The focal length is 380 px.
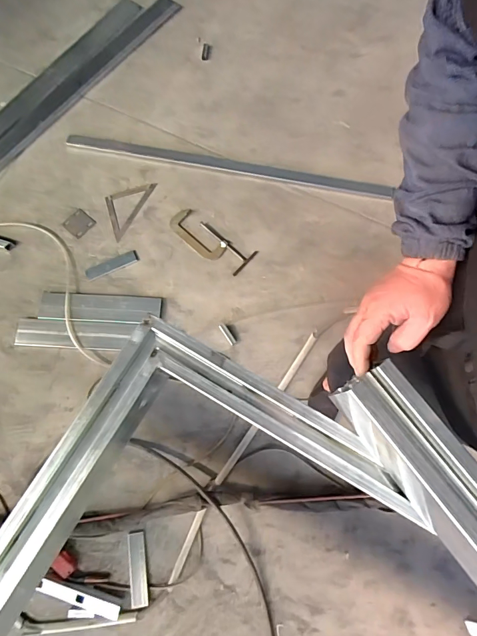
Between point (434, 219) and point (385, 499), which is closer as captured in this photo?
point (434, 219)

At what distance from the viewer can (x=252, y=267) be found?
142.2 centimetres

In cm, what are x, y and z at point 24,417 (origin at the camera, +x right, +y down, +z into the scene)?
(-72.3, 33.6, 127.9)

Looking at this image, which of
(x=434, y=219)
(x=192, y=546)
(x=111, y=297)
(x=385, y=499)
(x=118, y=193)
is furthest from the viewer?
(x=118, y=193)

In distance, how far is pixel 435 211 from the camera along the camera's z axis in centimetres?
40.0

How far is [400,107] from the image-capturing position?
1540mm

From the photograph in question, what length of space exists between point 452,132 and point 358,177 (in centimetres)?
124.6

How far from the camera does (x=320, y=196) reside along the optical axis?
150.8cm

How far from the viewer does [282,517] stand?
1202 millimetres

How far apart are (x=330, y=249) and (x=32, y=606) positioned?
1483mm

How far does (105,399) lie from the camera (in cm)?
53.4

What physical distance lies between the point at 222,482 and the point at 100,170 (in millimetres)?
1319

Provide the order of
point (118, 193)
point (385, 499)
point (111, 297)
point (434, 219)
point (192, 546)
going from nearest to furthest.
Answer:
point (434, 219) → point (385, 499) → point (192, 546) → point (111, 297) → point (118, 193)

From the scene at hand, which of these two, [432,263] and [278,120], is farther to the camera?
[278,120]

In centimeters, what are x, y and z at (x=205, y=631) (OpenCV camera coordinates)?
(-9.7, 92.2, 111.7)

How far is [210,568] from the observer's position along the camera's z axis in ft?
3.827

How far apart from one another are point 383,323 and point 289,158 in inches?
51.02

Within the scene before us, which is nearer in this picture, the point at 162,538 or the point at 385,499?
the point at 385,499

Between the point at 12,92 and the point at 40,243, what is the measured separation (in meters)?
0.824

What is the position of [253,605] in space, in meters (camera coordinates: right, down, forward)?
(0.045, 0.864, 1.139)

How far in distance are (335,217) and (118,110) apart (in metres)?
1.073

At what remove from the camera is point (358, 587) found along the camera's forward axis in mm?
1139

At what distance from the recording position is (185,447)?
1.254 metres
